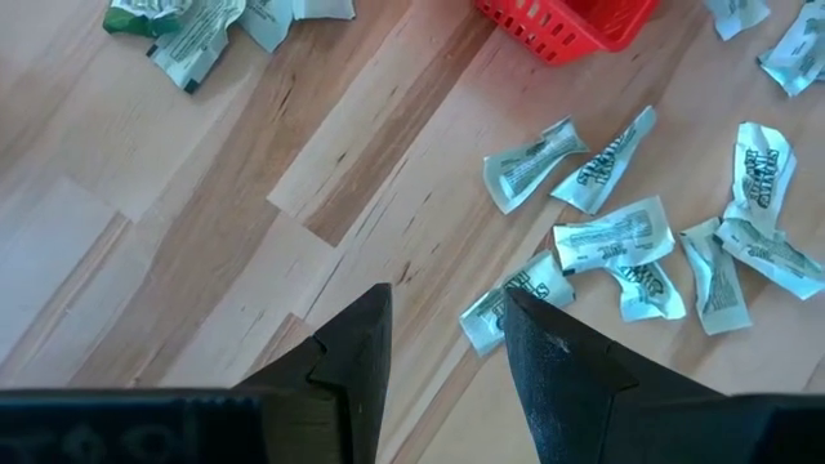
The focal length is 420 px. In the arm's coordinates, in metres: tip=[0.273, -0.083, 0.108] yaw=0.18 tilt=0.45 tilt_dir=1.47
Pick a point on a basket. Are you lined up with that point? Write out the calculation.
Basket: at (567, 25)
Where the gripper would land: (408, 289)
Error right in the picture ≈ 0.063 m
Error up in the picture ≈ 0.115 m
Picture right, in the arm's axes = (cos(yaw), sin(yaw)) = (cos(0.18), sin(0.18)) = (0.984, 0.179)
Picture up, in the arm's axes = (-sin(yaw), cos(yaw)) = (-0.179, 0.984)
Move = error right × picture right + error up × picture up = 0.063 × (0.984, 0.179) + 0.115 × (-0.179, 0.984) = (0.041, 0.124) m
Goal = tip + move = (0.273, -0.083) + (0.041, 0.124) = (0.314, 0.041) m
Distance to move = √(0.041² + 0.124²) = 0.131 m
Lined up (within 0.02 m)? 0.131 ≥ 0.02, so no
